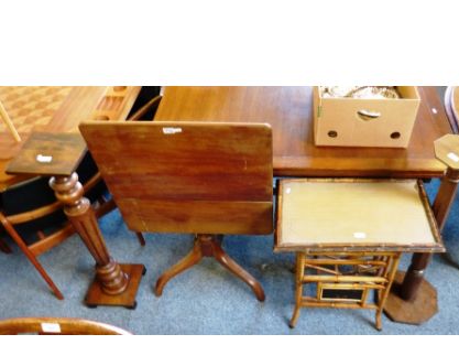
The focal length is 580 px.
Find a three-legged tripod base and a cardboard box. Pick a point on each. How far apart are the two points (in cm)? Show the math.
Three-legged tripod base: pixel (216, 252), depth ≈ 299.7 cm
Cardboard box: pixel (365, 120), depth ≈ 241.8 cm
Difference across the image ≈ 89.7 cm
Depth difference = 299.7 - 241.8 = 57.9 cm
Straight-line distance = sqrt(difference across the image^2 + depth difference^2) = sqrt(89.7^2 + 57.9^2) = 106.8 cm
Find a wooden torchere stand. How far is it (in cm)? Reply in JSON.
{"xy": [413, 280], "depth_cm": 282.8}
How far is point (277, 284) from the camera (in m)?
3.15
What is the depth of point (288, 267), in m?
3.22
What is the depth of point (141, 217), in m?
2.63
